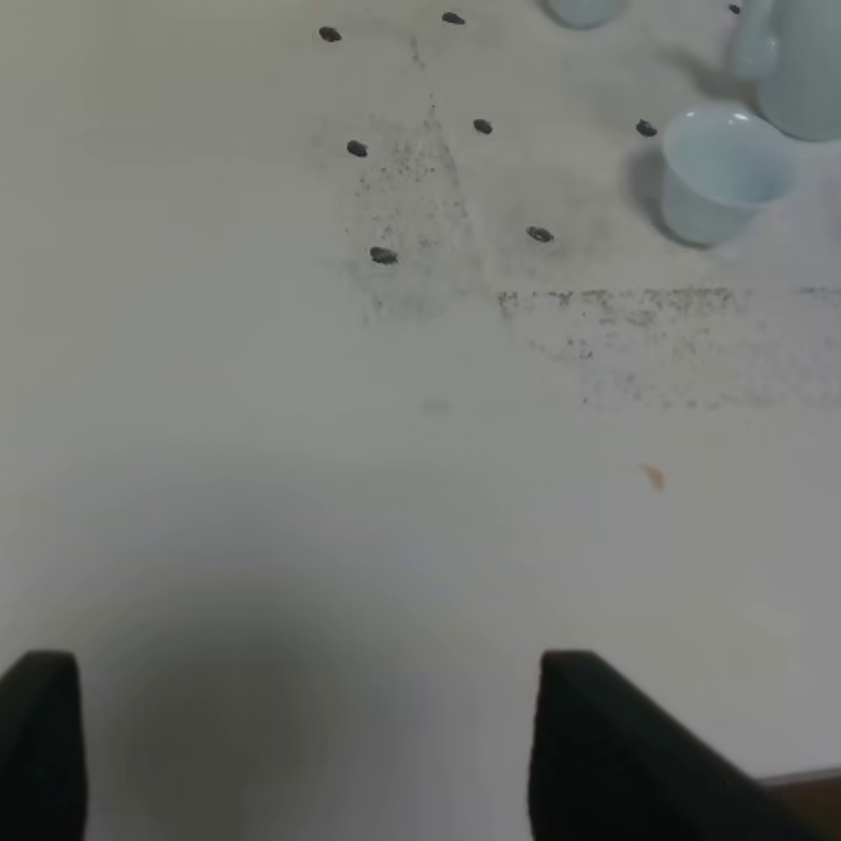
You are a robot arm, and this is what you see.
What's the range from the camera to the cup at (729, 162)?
44.0 centimeters
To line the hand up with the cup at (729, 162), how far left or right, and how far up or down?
17.9 centimeters to the right, 0.3 centimeters up
